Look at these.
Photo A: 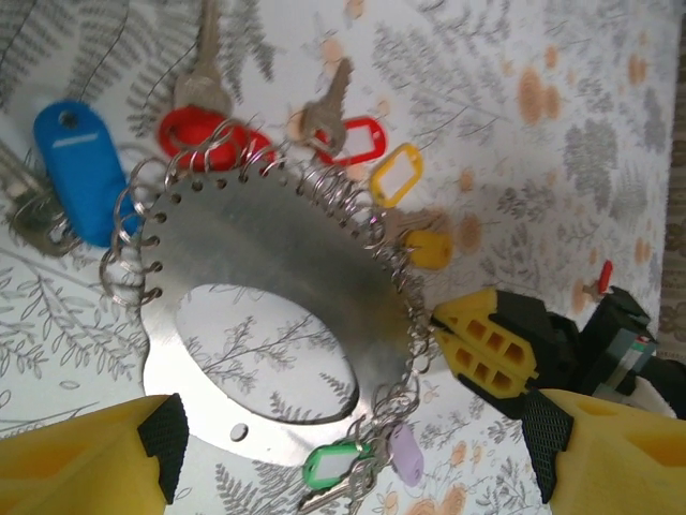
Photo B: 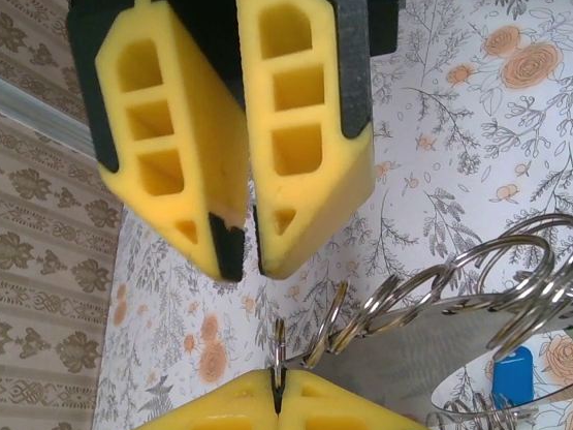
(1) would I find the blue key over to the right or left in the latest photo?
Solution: Right.
